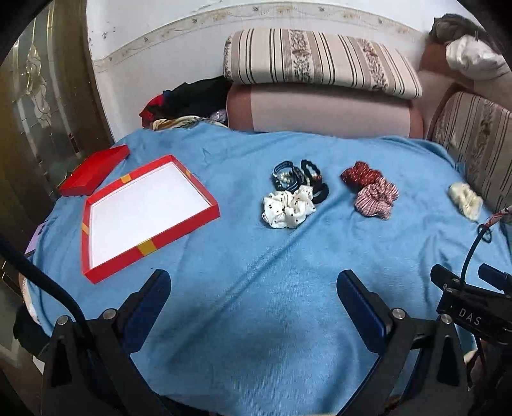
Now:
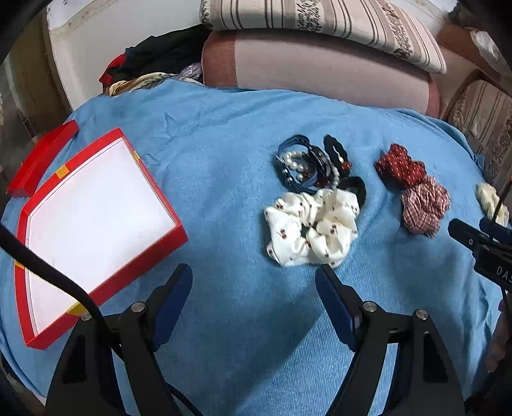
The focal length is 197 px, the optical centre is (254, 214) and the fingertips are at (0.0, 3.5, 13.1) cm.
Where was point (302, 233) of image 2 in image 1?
[282, 209]
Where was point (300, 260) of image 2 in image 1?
[281, 223]
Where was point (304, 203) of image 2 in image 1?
[284, 194]
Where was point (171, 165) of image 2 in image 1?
[209, 180]
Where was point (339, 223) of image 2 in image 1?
[299, 200]
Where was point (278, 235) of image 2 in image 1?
[267, 207]
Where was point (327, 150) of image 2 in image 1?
[302, 168]
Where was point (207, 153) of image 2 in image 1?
[232, 173]
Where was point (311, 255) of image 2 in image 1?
[286, 219]
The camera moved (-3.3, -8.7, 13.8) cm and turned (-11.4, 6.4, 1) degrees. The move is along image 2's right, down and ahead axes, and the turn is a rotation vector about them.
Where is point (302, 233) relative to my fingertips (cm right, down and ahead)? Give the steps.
In image 1: (282, 209)
Lens distortion: small
Without the rotation = (282, 209) rotated by (11.4, -6.4, -1) degrees = (260, 169)
Disparity in y = 169 - 233 = -64 px
Pixels from centre = 169 - 214 = -45 px
Depth = (focal length * move down - pixels from centre * move ahead) / disparity = (197 * (-8.7) - (-45) * 13.8) / (-64) = (-1713.9 - (-621)) / (-64) = -1092.9 / (-64) = 17.1 cm
Right of the camera = (x - centre x) * depth / focal length = (302 - 254) * 17.1 / 197 = 4.2 cm
Down from the camera = (y - centre y) * depth / focal length = (233 - 214) * 17.1 / 197 = 1.6 cm
From the fingertips = (right, down, depth) - fingertips = (4.2, 1.6, 17.1) - (0.0, 3.5, 13.1) = (4.2, -1.9, 4.0) cm
Would closing now pinch that exact spot? no
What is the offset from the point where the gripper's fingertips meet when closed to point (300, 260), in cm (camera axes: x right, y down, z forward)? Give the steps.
In image 1: (281, 223)
Lens distortion: small
Without the rotation = (281, 223) rotated by (11.4, -6.4, -1) degrees = (259, 183)
Disparity in y = 183 - 260 = -77 px
Pixels from centre = 183 - 214 = -31 px
Depth = (focal length * move down - pixels from centre * move ahead) / disparity = (197 * (-8.7) - (-31) * 13.8) / (-77) = (-1713.9 - (-427.8)) / (-77) = -1286.1 / (-77) = 16.7 cm
Right of the camera: about 4.0 cm
Down from the camera: about 4.0 cm
From the fingertips = (right, down, depth) - fingertips = (4.0, 4.0, 16.7) - (0.0, 3.5, 13.1) = (4.0, 0.5, 3.6) cm
Would closing now pinch that exact spot? no
